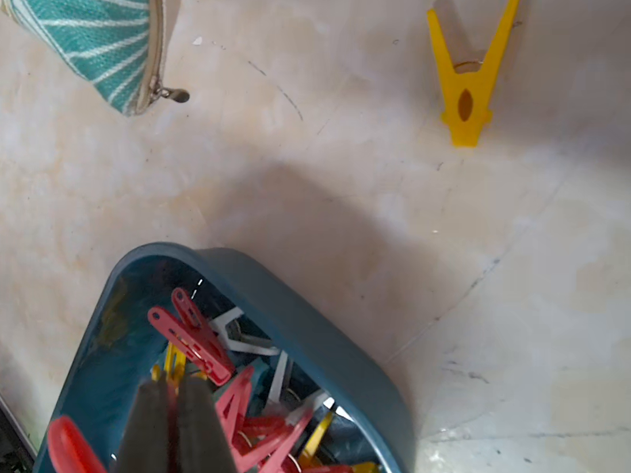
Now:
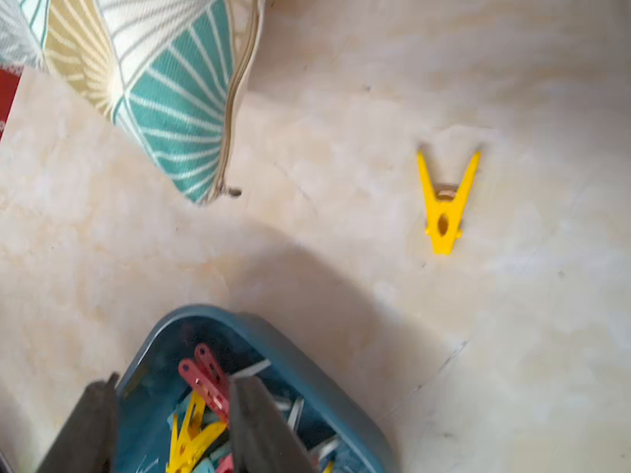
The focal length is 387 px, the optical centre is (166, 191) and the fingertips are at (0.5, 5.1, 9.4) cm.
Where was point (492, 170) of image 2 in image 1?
[537, 19]
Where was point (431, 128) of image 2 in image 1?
out of view
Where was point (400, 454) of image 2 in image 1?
[413, 400]
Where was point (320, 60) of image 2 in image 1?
out of view
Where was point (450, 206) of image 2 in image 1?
[475, 78]
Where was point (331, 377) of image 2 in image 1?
[326, 316]
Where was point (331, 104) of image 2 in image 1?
out of view
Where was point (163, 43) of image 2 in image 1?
out of view
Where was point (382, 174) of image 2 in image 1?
[382, 52]
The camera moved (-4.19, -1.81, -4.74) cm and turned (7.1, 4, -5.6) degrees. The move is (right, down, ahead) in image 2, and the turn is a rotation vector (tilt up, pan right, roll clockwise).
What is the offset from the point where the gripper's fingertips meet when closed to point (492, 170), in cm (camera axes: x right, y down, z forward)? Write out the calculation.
In image 1: (537, 19)
Lens distortion: small, but non-square pixels can throw off triangulation
Depth ≈ 21.0 cm
Right of the camera = (x − centre x) × depth ÷ focal length = (492 − 166) × 21.0 ÷ 387 = 17.7 cm
Down from the camera = (y − centre y) × depth ÷ focal length = (170 − 191) × 21.0 ÷ 387 = -1.1 cm
Offset = (right, down, depth) − fingertips = (17.7, -1.1, 21.0) − (0.5, 5.1, 9.4) = (17.2, -6.2, 11.6) cm
Between the fingers? no
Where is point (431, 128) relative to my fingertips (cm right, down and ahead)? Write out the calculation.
In image 1: out of view, so can't triangulate
Depth ≈ 22.9 cm
Right of the camera ≈ 15.7 cm
Down from the camera ≈ -3.5 cm
Offset = (right, down, depth) − fingertips = (15.7, -3.5, 22.9) − (0.5, 5.1, 9.4) = (15.2, -8.6, 13.5) cm
Between the fingers? no
